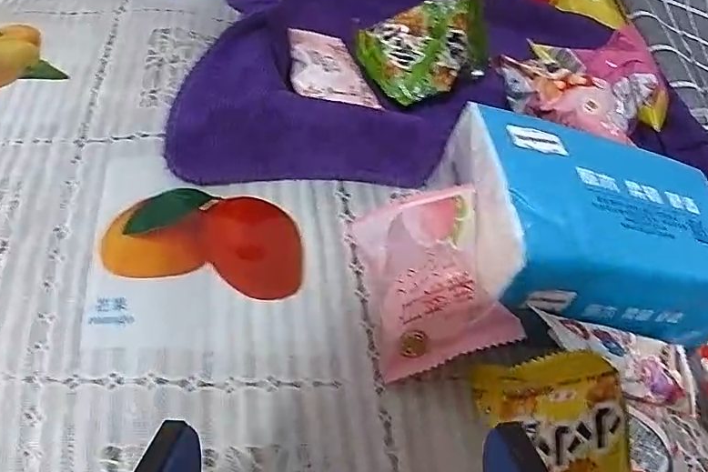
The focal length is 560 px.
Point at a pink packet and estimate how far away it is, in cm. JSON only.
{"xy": [434, 311], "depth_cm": 19.8}
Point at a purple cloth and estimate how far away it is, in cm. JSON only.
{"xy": [237, 118], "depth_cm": 22.4}
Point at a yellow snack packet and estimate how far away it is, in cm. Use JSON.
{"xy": [566, 397], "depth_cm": 16.0}
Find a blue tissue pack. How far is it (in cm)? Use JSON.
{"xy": [591, 229], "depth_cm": 19.6}
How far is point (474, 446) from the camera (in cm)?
19.8
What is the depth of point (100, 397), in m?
0.172
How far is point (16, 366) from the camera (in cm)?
16.9
